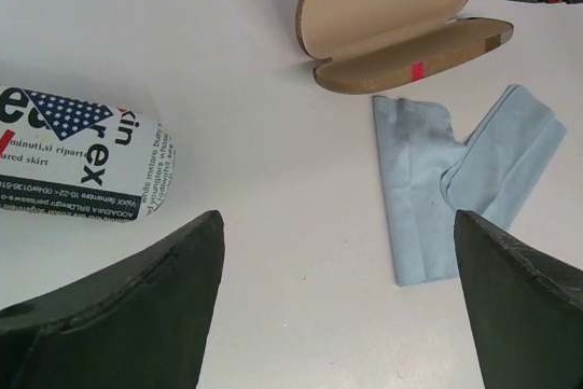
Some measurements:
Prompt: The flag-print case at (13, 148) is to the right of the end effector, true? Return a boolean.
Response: False

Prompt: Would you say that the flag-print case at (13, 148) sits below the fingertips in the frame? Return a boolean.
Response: False

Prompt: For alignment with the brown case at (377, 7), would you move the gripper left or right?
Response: Right

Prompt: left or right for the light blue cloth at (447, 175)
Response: Right

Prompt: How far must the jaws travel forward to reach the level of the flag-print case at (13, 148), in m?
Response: Around 0.066 meters

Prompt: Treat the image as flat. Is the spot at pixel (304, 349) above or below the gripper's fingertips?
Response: Below

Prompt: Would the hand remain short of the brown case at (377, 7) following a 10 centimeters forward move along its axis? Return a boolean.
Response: True

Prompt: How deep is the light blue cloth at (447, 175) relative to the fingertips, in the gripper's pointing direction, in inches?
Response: Around 5.4 inches

